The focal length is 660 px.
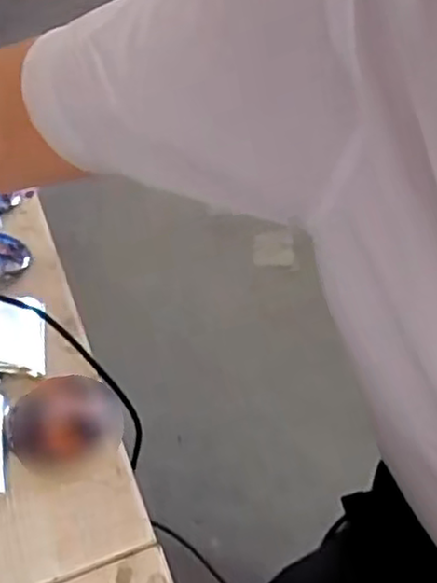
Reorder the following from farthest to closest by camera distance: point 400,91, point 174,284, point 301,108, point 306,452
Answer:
point 174,284 > point 306,452 > point 301,108 > point 400,91

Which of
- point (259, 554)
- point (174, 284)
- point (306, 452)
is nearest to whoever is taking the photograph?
point (259, 554)

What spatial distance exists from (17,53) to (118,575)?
30.7cm

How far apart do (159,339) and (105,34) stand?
1.139 m

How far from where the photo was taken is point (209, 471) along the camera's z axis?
4.227 ft

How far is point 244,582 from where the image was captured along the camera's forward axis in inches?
45.37

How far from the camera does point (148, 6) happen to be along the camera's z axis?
31.3 cm

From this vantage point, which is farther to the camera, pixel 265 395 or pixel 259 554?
pixel 265 395

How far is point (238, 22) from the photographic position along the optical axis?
0.287m

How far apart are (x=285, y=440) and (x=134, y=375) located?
319mm

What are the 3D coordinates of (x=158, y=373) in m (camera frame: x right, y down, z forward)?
(-0.128, 0.160, 1.406)

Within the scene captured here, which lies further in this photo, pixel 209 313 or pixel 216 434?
pixel 209 313

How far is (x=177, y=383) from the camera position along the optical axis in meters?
1.402

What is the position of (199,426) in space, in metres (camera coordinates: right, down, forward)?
(-0.042, 0.251, 1.349)

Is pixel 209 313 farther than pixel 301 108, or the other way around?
pixel 209 313

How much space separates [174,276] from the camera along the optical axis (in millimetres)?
1471

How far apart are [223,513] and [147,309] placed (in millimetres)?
430

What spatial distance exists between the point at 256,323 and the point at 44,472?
1.047 m

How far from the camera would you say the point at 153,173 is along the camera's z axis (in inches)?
13.75

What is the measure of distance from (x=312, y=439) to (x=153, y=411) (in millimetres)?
308

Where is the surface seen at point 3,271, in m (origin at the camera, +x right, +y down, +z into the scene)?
(-0.198, -0.019, 0.592)

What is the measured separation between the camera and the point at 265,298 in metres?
1.487

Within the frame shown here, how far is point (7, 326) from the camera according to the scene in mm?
530
